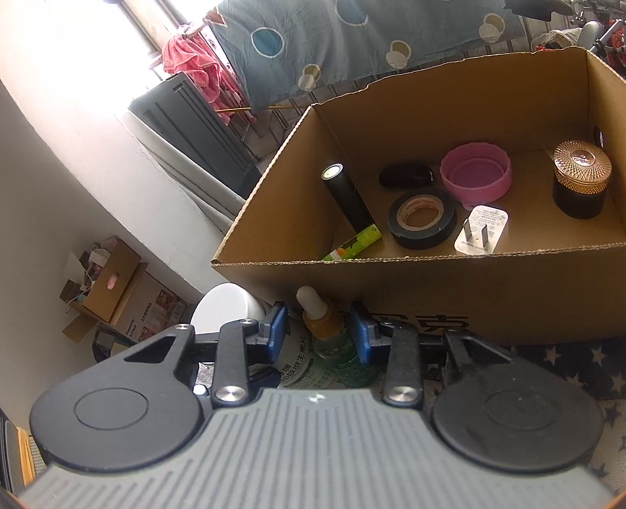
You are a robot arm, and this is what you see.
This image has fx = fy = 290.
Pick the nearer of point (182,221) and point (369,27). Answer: Point (182,221) is closer.
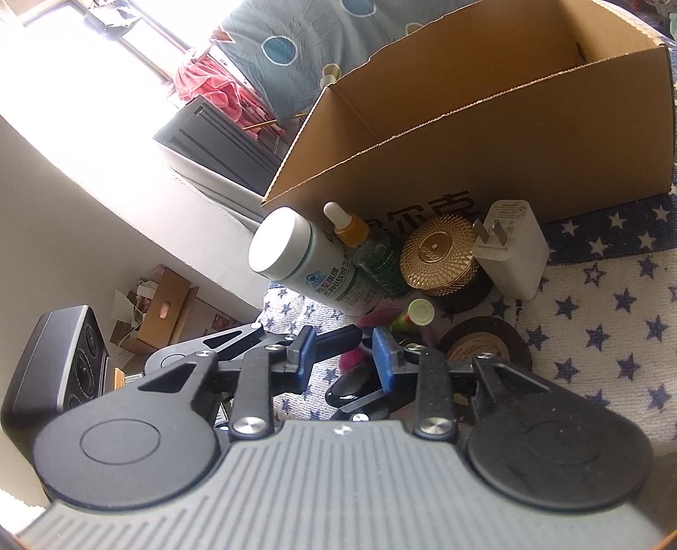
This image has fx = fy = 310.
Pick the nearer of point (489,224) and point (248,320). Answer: Point (489,224) is closer.
